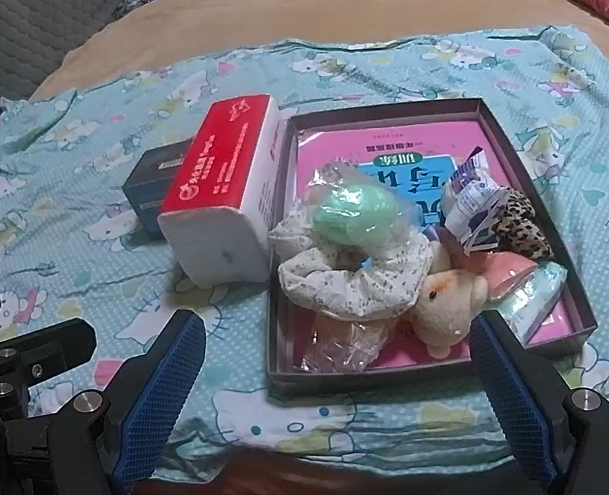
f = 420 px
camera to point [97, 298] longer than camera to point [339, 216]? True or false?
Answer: True.
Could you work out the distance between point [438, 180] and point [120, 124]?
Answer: ~51.0 centimetres.
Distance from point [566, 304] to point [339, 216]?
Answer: ~18.8 centimetres.
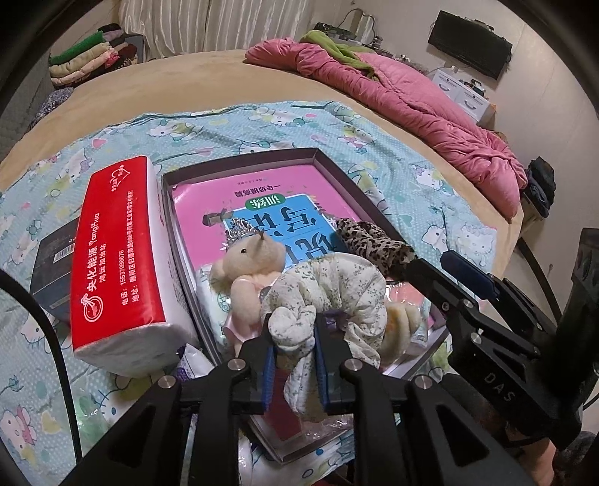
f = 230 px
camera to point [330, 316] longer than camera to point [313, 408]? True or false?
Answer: True.
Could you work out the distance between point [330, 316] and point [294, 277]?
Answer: ~3.1 centimetres.
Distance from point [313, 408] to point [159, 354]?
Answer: ~10.2 centimetres.
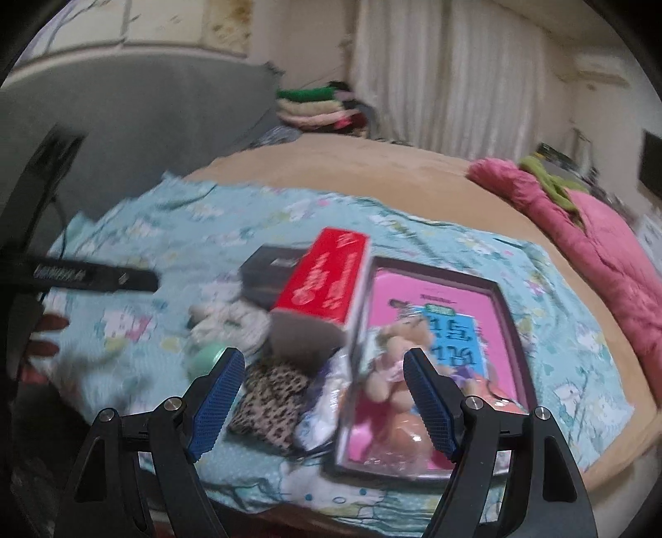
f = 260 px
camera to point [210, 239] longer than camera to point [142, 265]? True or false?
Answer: True.
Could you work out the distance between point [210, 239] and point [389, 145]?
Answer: ~144.5 centimetres.
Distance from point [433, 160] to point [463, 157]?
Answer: ~159.6 centimetres.
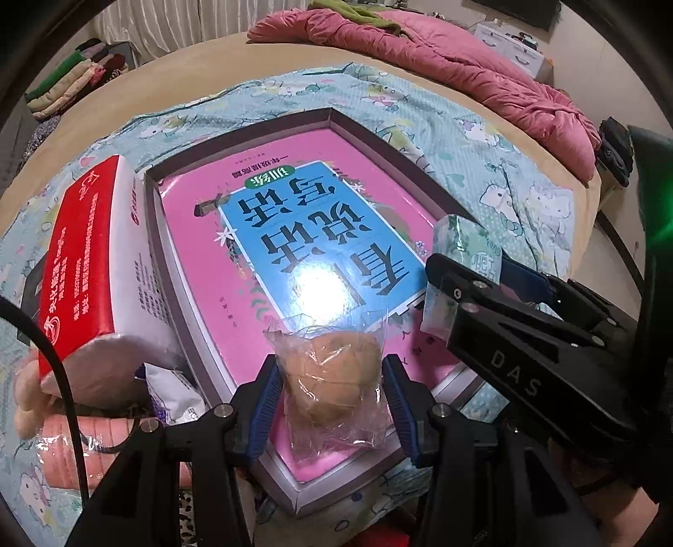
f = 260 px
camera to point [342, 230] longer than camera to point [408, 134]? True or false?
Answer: False.
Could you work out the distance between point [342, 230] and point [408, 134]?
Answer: ~20.2 centimetres.
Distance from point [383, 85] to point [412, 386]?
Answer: ~49.2 centimetres.
